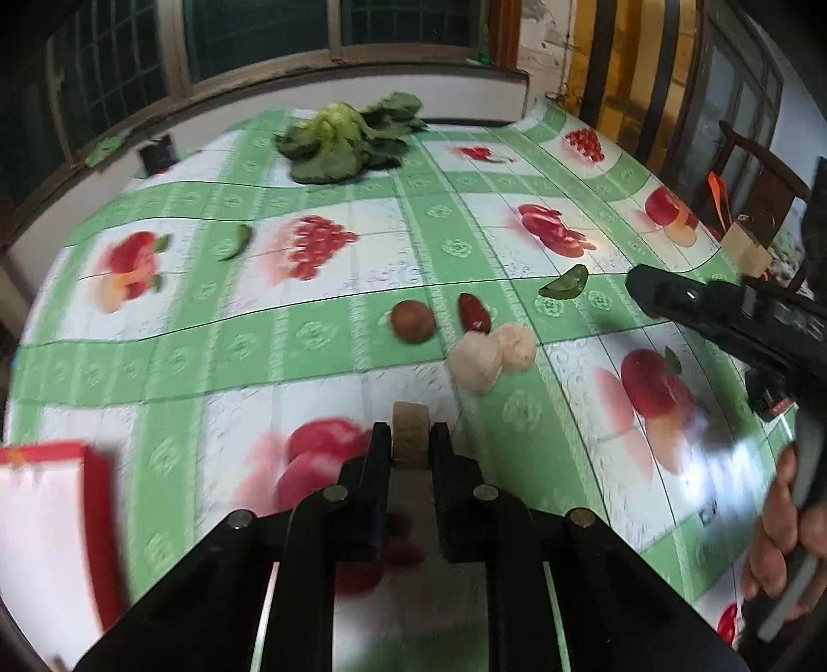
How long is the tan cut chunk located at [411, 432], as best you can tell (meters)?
0.027 meters or so.
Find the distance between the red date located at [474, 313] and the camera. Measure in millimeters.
Its depth is about 179 millimeters.
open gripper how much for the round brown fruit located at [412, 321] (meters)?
0.024 meters
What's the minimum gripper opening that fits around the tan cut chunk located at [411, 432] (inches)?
0.5 inches, roughly.
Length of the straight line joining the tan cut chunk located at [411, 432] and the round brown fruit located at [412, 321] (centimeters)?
The distance is about 6.9 centimeters.
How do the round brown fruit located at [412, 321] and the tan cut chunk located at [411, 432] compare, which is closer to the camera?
The tan cut chunk is the nearer one.
